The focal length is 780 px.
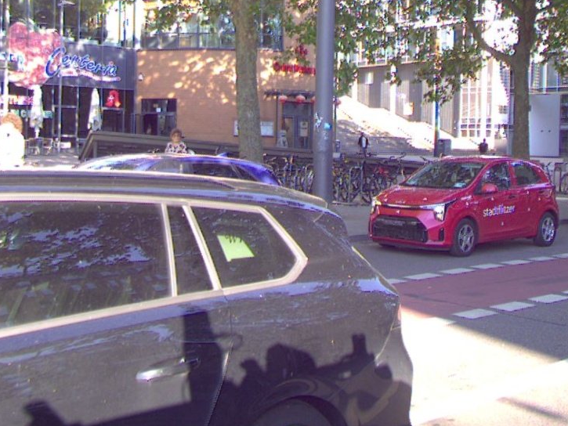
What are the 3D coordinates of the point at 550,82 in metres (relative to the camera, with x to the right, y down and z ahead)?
(24.23, -11.54, 71.40)

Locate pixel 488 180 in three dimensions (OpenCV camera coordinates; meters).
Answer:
(3.13, -0.50, 12.07)

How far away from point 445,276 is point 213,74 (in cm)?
3630

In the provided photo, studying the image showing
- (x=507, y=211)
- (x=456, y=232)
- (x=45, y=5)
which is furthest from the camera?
(x=45, y=5)

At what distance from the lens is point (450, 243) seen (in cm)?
1161

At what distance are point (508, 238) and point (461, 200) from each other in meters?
2.56

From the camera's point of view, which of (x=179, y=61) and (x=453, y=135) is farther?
(x=453, y=135)

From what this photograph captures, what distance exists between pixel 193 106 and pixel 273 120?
4.71 m

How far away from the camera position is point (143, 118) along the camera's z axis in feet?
163

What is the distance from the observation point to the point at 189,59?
1753 inches

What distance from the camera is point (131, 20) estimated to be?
4596 cm

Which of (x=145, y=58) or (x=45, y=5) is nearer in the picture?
(x=145, y=58)

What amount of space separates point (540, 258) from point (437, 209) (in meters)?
1.59

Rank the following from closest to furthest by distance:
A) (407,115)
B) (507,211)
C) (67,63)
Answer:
(507,211) → (67,63) → (407,115)

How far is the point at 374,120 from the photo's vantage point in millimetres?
71791

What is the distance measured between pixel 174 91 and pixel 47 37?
303 inches

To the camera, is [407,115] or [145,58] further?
[407,115]

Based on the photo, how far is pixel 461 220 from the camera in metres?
11.7

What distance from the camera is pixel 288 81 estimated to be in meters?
45.2

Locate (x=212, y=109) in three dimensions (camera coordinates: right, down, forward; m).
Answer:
(-4.17, -5.81, 44.62)

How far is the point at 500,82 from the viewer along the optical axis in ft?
236

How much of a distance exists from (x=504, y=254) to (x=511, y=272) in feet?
6.06

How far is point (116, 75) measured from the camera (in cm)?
4495
